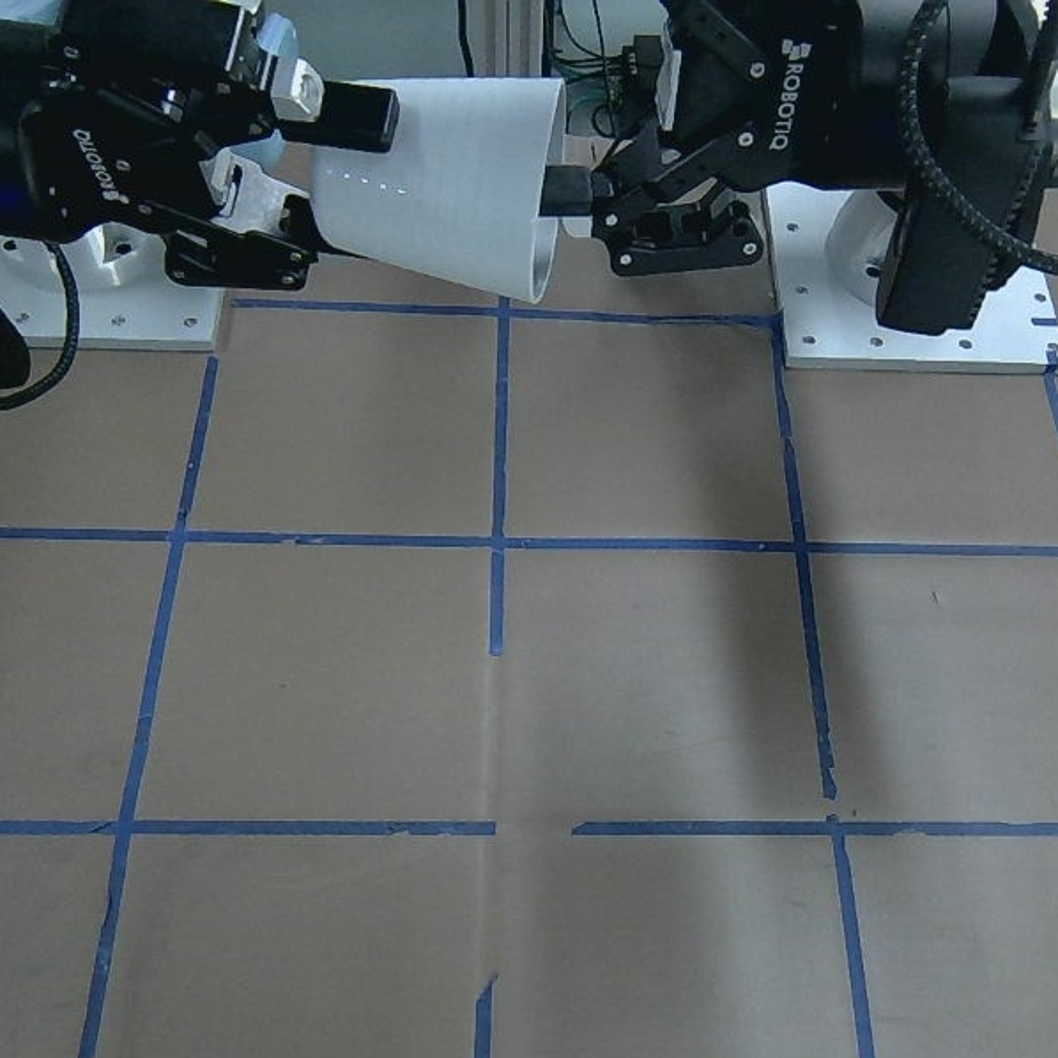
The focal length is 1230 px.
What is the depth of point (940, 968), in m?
0.821
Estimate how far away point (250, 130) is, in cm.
41.7
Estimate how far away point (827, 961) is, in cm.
81.4
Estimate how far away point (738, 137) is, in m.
0.425
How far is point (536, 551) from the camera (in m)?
0.962
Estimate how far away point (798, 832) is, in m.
0.862
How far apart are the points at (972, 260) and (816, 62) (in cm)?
9.1
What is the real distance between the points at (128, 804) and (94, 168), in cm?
50.5
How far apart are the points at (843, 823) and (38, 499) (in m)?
0.667
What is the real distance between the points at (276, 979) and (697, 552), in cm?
44.7
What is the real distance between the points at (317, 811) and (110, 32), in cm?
55.7
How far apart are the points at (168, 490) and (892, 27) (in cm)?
73.4
